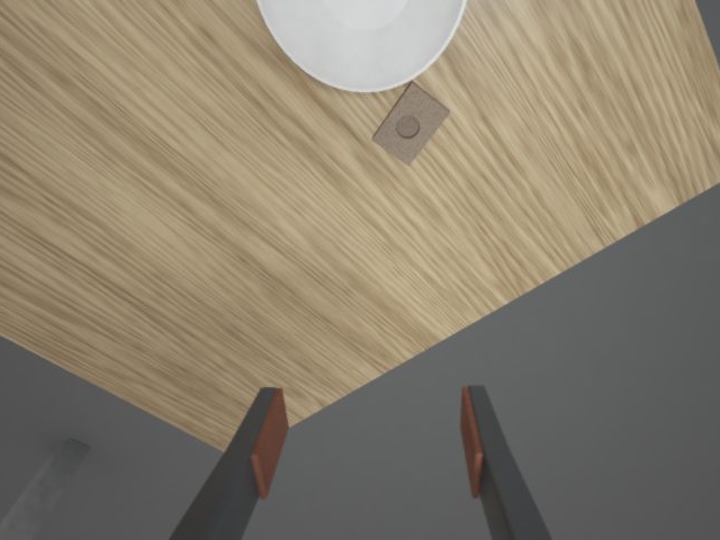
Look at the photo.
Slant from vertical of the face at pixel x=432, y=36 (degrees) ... 36
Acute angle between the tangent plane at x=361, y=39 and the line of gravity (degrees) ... 50
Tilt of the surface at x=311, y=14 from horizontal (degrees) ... 42
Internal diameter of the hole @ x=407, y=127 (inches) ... 0.9
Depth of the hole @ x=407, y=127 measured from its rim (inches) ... 0.3
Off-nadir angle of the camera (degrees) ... 36
